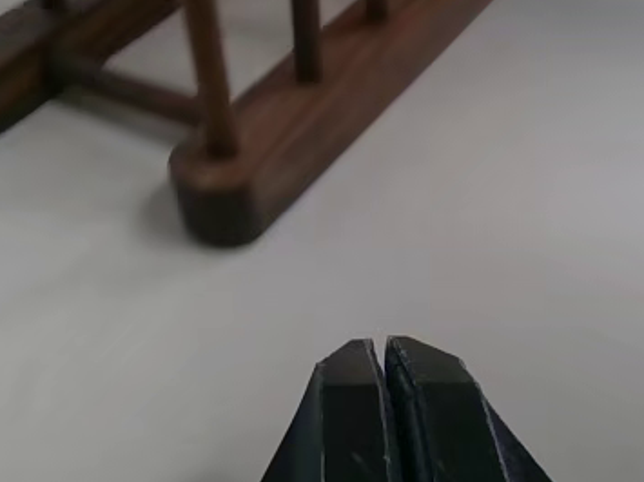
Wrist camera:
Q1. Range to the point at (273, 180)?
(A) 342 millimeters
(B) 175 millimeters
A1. B

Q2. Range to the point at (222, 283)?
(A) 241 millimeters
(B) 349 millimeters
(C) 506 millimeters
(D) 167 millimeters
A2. D

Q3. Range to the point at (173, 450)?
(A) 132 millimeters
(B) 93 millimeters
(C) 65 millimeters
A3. A

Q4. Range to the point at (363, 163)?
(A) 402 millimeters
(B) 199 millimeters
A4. B

